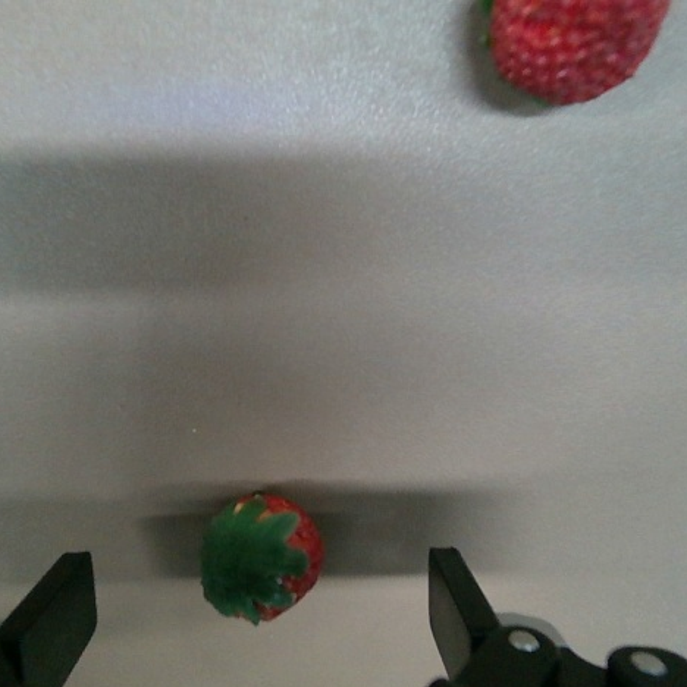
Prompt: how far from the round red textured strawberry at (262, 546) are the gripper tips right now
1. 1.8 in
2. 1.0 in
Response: 2

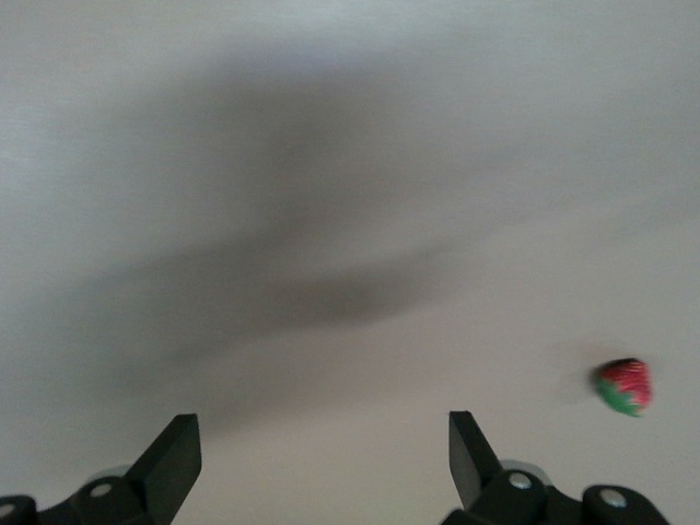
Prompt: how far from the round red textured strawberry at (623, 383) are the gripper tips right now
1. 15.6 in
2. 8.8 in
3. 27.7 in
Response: 2

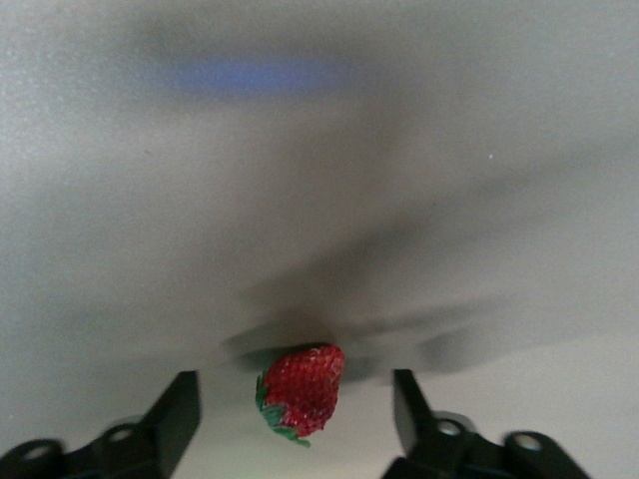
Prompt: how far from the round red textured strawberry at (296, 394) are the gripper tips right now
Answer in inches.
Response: 0.9 in

